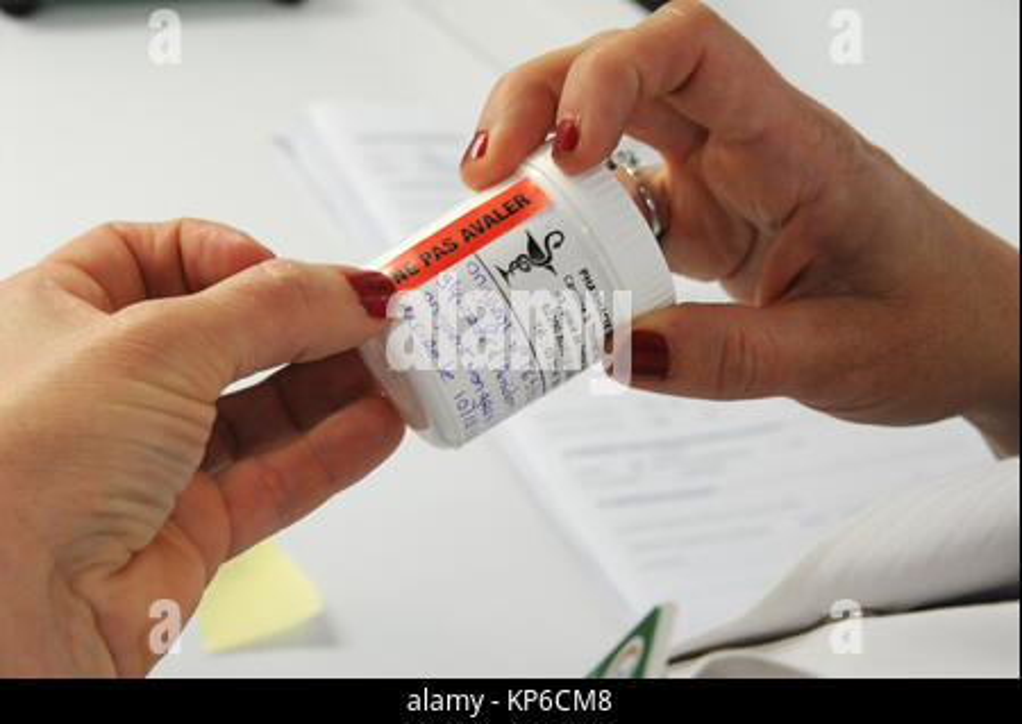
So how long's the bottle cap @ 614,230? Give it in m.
I'd put the bottle cap @ 614,230 at 0.043 m.

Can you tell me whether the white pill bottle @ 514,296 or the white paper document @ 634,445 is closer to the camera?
The white pill bottle sits closer.

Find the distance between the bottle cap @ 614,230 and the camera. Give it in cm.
It's roughly 33.8 cm from the lens.

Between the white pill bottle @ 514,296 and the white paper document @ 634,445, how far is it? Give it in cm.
The distance is about 17.8 cm.

